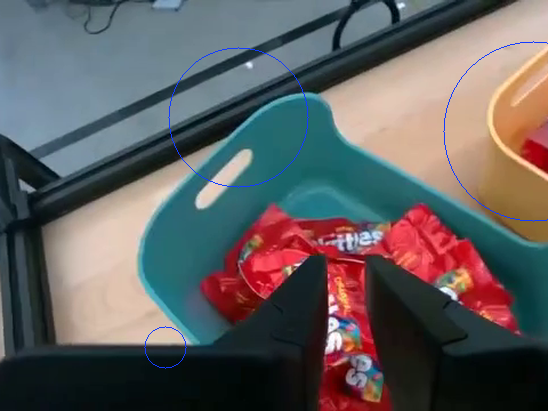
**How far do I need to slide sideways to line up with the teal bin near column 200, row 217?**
3.0 inches left to line up with the teal bin near column 200, row 217.

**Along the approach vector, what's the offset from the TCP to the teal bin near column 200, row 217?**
About 4.3 inches.

